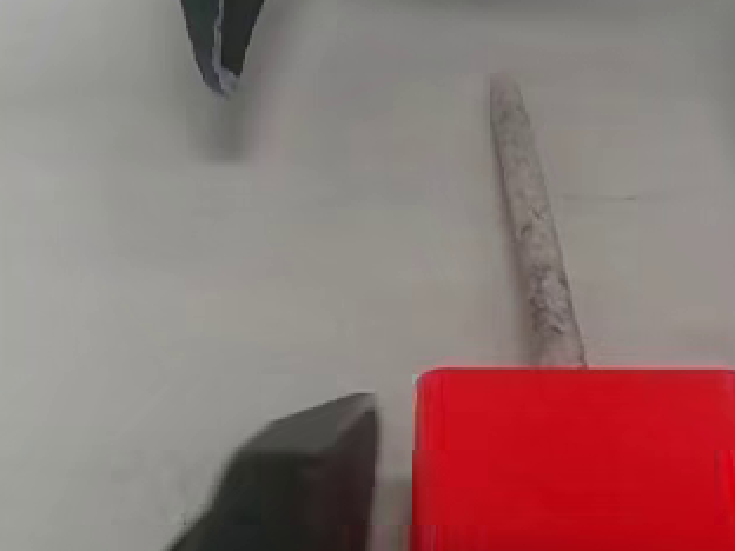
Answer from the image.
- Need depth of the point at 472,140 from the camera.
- Around 13.3 cm
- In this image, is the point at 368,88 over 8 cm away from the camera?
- Yes
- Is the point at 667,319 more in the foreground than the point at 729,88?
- Yes
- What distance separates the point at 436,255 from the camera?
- Around 12.1 cm
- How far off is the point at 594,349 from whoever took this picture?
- Around 11.0 cm
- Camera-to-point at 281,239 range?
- Around 12.5 cm
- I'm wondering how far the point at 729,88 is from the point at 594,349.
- Around 5.4 cm
